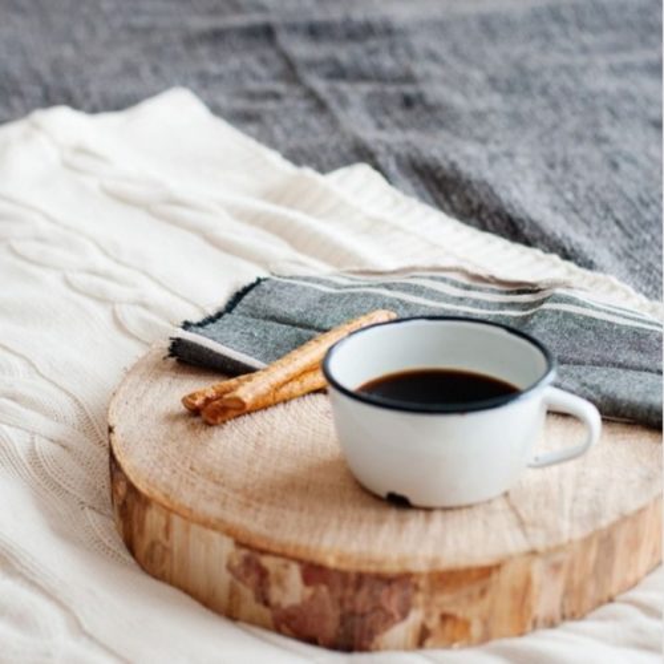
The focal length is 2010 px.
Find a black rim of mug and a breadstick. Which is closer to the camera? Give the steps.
Black rim of mug: pixel (444, 407), depth ≈ 75.0 cm
Breadstick: pixel (295, 364), depth ≈ 85.4 cm
Depths: 75.0 < 85.4
Closer to the camera: black rim of mug
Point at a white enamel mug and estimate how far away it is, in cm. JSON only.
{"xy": [448, 429], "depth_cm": 75.0}
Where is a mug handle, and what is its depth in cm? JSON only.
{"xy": [578, 412], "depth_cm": 77.6}
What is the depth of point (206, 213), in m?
1.16
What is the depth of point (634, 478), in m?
0.79
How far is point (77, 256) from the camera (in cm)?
109.5
